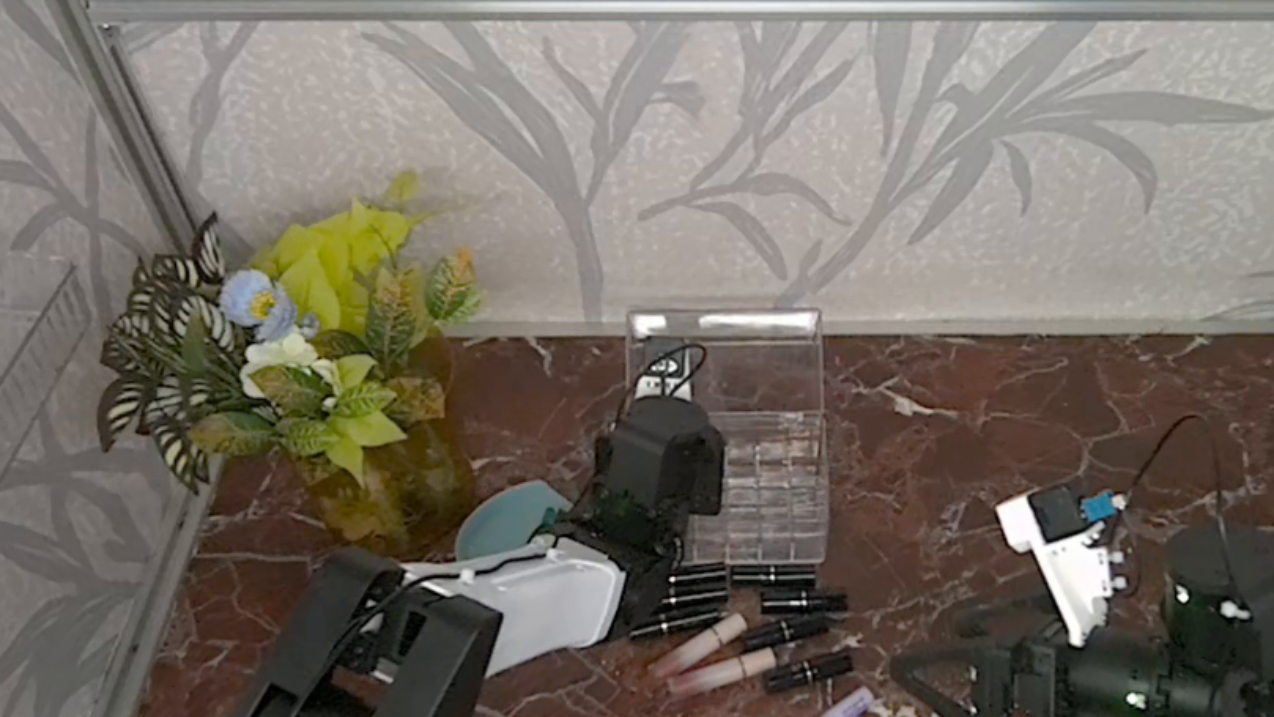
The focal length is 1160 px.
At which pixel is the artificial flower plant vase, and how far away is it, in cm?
(323, 347), 90.8 cm
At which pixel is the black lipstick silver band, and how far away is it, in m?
(789, 679), 0.967 m
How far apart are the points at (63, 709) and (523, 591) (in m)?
0.587
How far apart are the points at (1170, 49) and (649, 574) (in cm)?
68.0
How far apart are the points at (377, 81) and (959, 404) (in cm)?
63.3
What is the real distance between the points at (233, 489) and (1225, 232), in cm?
102.1
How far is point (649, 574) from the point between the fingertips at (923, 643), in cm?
18.3
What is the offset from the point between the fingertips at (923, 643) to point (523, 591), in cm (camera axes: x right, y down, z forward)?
-23.5, -4.7, -10.3
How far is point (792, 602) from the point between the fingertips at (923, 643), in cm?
28.1
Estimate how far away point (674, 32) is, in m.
1.018
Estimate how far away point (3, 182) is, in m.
0.908
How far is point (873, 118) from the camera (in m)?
1.084
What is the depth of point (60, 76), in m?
0.970
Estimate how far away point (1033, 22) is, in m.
1.020
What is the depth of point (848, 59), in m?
1.039
